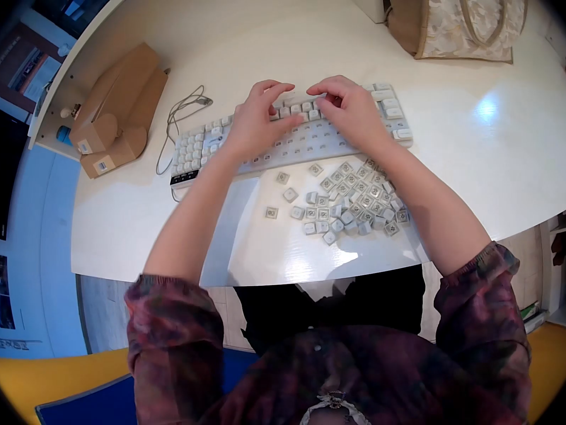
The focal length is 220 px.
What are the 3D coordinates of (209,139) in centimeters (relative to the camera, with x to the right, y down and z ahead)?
(-13.6, -13.5, 37.1)

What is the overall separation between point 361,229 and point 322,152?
4.78 inches

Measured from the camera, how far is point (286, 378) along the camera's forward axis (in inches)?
8.06

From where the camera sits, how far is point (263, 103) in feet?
0.91

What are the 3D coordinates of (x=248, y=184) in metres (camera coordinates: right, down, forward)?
(-0.055, -0.046, 0.349)

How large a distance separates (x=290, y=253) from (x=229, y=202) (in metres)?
0.13

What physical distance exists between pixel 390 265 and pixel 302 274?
122mm

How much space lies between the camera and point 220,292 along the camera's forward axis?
1136 mm

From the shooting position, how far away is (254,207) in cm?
33.4

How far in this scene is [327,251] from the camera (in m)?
0.29

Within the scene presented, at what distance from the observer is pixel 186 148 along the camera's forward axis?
0.38 meters

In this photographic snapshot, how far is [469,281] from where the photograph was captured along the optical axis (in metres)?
0.16

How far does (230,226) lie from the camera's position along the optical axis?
344 mm

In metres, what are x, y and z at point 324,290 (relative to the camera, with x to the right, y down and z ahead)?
(0.117, 0.221, 0.583)

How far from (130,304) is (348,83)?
1.264ft

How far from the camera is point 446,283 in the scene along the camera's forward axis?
0.21 m

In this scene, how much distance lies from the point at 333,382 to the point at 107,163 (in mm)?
734
